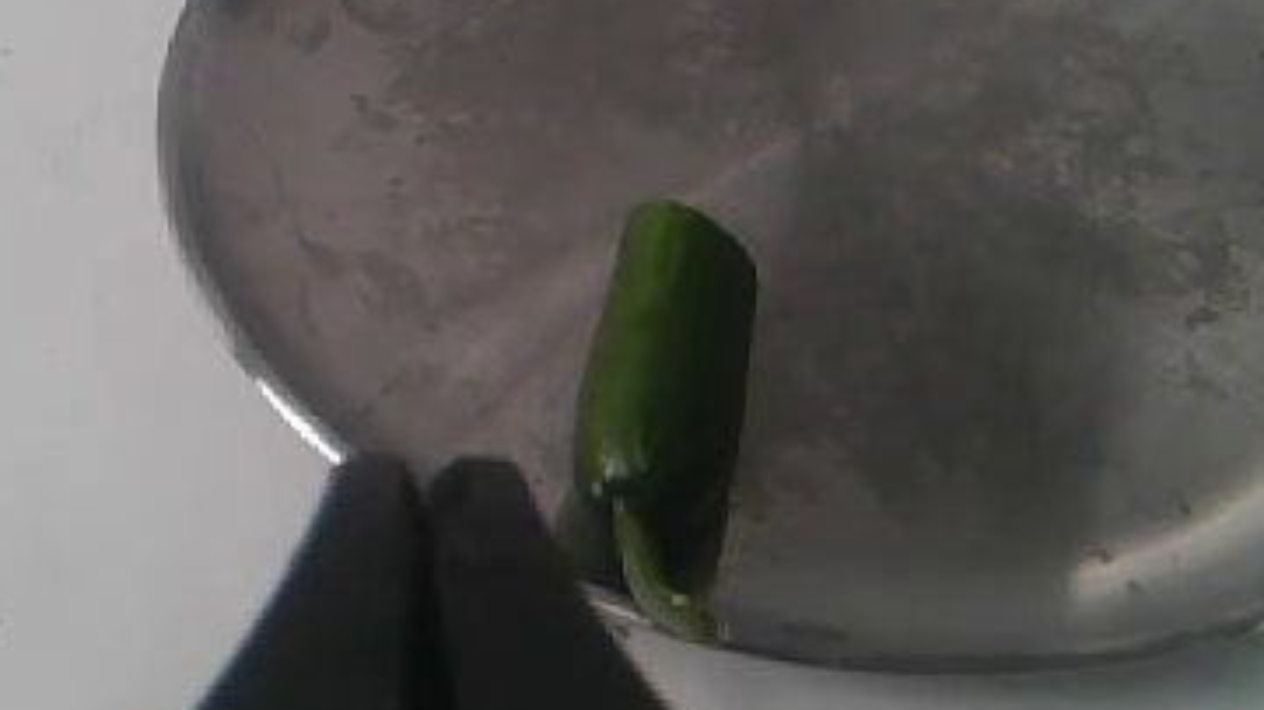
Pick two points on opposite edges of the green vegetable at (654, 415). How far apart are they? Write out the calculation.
Physical span ~ 2.5 cm
Opposite edges: (577, 407), (741, 426)
Apparent span = sqrt((741 - 577)**2 + (426 - 407)**2) = 165 px
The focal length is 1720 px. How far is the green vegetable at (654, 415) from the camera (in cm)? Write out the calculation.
Depth = focal length * physical span / apparent span = 1720 * 2.5 / 165 = 26.1 cm
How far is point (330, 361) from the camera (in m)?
0.294
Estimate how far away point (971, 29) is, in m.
0.362
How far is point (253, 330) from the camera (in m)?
0.293
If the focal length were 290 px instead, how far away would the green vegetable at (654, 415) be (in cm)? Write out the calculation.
Depth = focal length * physical span / apparent span = 290 * 2.5 / 165 = 4.4 cm
